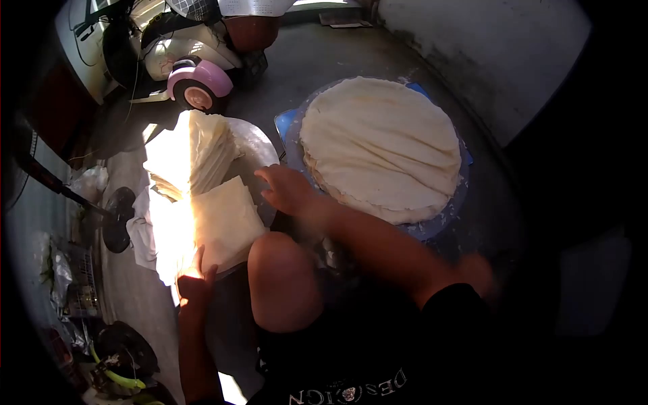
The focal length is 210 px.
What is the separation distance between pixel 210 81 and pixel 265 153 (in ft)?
1.76

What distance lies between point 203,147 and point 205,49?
75.1cm

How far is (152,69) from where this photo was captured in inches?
29.72

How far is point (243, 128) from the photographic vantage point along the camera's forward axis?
0.68 metres

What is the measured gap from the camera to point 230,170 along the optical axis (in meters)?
0.60

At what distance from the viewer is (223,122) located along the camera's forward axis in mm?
491

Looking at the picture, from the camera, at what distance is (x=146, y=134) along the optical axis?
1030 mm

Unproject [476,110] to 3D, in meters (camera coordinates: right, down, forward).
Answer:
(1.146, -0.603, 1.153)

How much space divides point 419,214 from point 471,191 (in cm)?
68.6

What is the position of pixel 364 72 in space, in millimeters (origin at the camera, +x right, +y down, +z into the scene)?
(301, -849, 1296)

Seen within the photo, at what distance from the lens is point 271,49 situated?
1424 millimetres

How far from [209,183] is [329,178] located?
1.113 feet

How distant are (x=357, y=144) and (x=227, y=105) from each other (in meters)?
0.98

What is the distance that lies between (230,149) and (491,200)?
128.9cm

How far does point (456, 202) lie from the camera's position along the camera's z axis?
557 mm

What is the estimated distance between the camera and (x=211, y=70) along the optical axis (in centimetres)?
75.4

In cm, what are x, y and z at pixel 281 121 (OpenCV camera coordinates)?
(-13.1, -22.4, 63.0)

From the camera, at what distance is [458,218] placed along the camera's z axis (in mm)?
882
